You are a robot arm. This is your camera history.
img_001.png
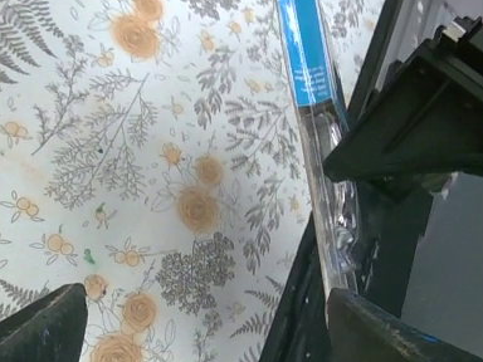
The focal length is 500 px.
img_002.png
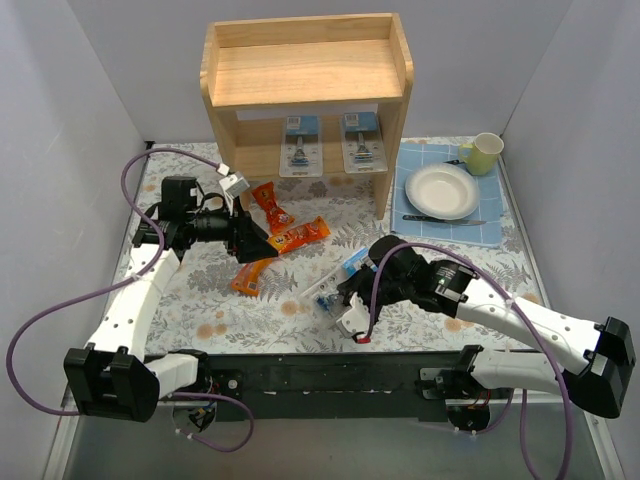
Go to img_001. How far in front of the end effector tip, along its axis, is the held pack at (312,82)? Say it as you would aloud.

Sixteen centimetres.

